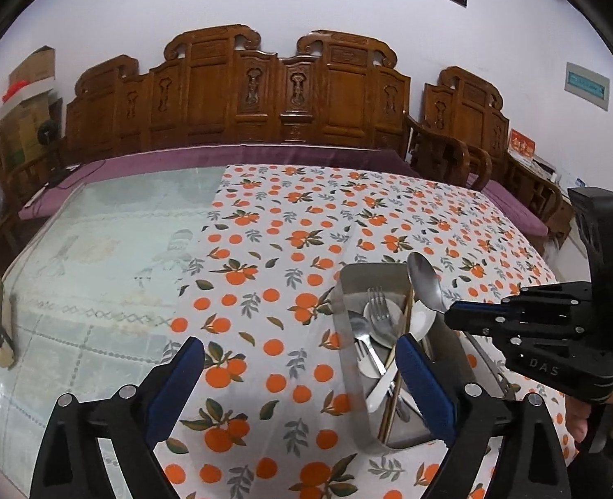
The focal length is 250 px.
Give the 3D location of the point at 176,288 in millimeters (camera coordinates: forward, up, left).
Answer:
(312, -52, 178)

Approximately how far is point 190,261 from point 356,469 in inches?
13.39

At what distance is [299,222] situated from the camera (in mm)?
446

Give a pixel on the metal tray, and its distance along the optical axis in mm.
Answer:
(352, 400), 201 mm

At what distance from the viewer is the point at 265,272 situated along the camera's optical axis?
34.6cm

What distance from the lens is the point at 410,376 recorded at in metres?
0.092

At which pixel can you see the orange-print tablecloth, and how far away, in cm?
(285, 252), 38.1 cm

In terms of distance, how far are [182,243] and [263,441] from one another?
1.068 ft

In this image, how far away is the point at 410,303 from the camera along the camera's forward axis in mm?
272

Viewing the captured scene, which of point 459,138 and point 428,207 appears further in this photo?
point 459,138

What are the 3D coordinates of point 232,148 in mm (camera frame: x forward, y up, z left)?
(1082, 477, 343)

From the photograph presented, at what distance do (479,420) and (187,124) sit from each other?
143.4cm

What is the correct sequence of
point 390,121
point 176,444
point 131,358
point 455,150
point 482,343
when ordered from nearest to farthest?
point 176,444 → point 131,358 → point 482,343 → point 455,150 → point 390,121

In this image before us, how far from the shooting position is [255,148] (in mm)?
1097

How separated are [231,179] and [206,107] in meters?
0.835

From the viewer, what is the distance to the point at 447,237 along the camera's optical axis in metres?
0.466

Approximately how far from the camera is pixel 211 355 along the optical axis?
242 mm

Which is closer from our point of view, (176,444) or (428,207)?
(176,444)

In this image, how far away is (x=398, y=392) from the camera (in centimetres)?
21.7
